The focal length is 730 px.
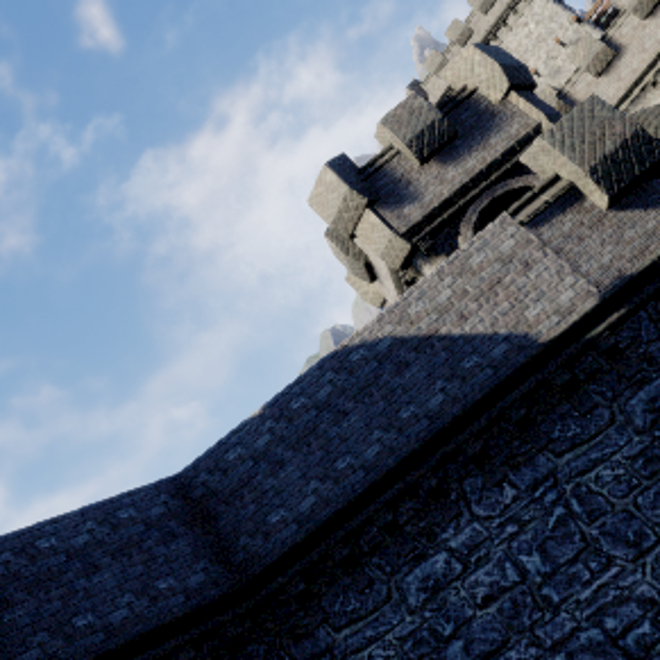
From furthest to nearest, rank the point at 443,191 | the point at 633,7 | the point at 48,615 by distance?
the point at 633,7
the point at 443,191
the point at 48,615

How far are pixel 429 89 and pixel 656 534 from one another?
48.4 meters

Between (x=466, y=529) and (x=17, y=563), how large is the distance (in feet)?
25.1

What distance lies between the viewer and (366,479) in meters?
13.2

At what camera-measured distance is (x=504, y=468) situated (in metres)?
13.2

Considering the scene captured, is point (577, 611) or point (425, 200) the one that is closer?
point (577, 611)

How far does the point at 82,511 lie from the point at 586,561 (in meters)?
8.65

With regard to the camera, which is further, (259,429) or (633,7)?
(633,7)

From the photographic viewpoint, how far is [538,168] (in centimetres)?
1525

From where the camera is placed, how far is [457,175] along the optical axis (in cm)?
2010

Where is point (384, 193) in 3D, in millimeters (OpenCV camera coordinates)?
(1431, -3770, 20424)

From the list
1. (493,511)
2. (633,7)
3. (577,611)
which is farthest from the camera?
(633,7)

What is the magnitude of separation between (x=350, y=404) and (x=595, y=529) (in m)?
4.63

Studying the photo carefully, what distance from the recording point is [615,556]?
12.3m

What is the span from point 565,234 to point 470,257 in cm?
176

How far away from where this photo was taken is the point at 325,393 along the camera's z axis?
14011mm

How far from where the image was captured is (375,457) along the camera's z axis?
13.3 m

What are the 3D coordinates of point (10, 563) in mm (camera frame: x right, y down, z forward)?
(-5278, 3845, 11439)

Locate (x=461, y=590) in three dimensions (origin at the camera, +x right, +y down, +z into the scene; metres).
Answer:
(2.19, 4.45, 12.59)

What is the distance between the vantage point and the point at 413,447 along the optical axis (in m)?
13.2

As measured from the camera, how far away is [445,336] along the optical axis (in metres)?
13.9

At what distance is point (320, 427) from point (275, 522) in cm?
195

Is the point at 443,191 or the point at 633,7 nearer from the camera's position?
the point at 443,191
